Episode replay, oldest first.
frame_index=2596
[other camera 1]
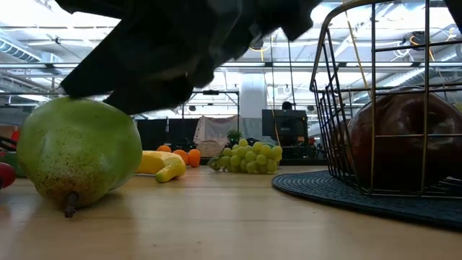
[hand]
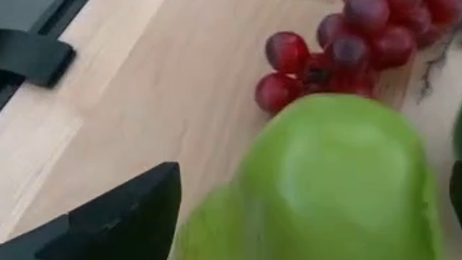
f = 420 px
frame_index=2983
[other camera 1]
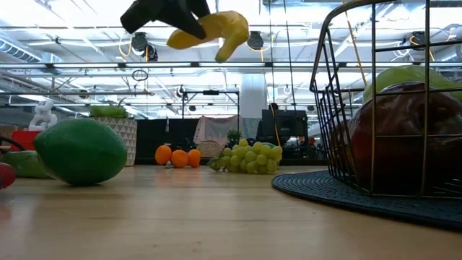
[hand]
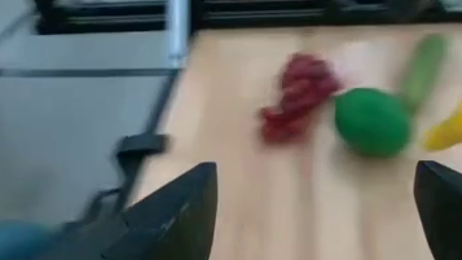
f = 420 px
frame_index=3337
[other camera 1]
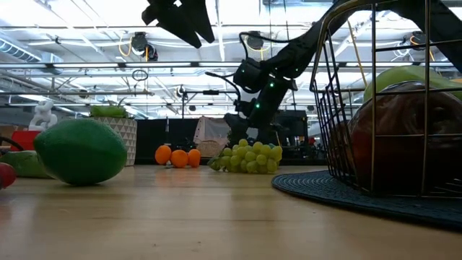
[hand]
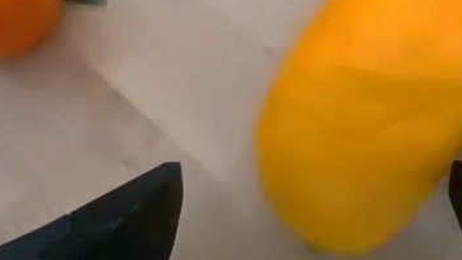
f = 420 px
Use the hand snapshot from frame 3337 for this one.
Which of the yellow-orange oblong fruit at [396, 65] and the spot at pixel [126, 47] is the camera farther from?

The spot at pixel [126, 47]

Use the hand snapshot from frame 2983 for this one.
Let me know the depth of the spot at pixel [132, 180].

45.7 centimeters

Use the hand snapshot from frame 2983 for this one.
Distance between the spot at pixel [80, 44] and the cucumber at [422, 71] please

222.4 centimeters

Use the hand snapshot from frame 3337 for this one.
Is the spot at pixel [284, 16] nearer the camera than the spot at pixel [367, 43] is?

No

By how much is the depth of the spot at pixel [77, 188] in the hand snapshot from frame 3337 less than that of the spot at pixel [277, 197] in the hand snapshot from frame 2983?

25.4 centimeters

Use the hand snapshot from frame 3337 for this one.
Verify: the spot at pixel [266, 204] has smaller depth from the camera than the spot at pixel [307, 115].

No

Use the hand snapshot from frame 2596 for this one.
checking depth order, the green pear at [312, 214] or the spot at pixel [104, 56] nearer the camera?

The green pear at [312, 214]

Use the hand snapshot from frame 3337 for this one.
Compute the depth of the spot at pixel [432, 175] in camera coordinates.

10.0 centimeters

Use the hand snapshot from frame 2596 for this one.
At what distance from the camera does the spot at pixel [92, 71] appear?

21.9 centimeters

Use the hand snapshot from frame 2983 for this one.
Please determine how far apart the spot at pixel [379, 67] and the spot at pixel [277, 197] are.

25.2 centimeters

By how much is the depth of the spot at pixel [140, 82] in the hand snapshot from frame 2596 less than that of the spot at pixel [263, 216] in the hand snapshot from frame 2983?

18.5 centimeters

